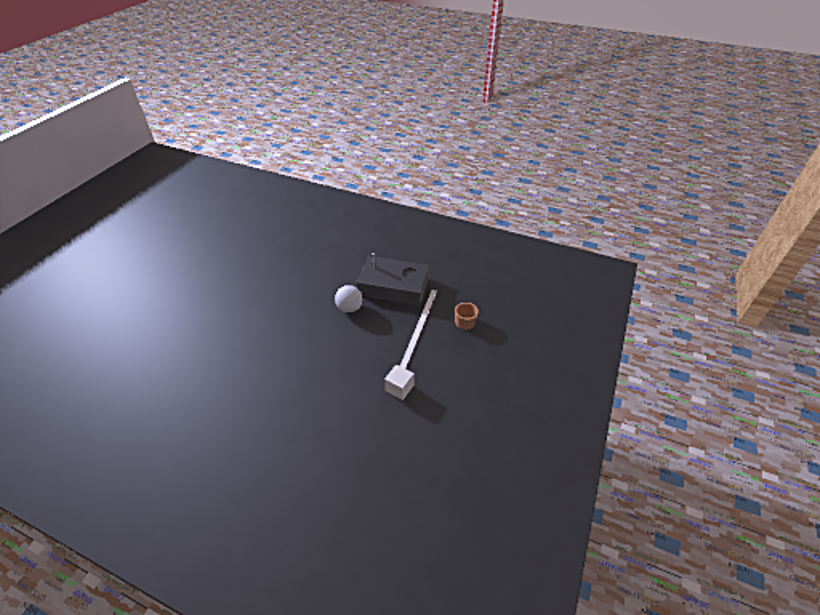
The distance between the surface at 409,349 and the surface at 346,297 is 16.8 cm.
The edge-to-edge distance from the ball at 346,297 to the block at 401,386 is 17.7 cm.
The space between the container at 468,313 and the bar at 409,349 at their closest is 5.9 cm.
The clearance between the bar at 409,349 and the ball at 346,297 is 12.5 cm.
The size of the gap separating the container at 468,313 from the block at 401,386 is 16.8 cm.
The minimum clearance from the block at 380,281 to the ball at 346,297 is 1.4 cm.
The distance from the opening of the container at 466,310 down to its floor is 3.1 cm.
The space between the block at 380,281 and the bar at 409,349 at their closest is 1.2 cm.
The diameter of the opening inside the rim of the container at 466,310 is 4.1 cm.
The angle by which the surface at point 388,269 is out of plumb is 90 deg.
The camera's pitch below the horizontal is 46 deg.
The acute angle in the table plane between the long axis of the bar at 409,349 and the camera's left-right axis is 72 deg.
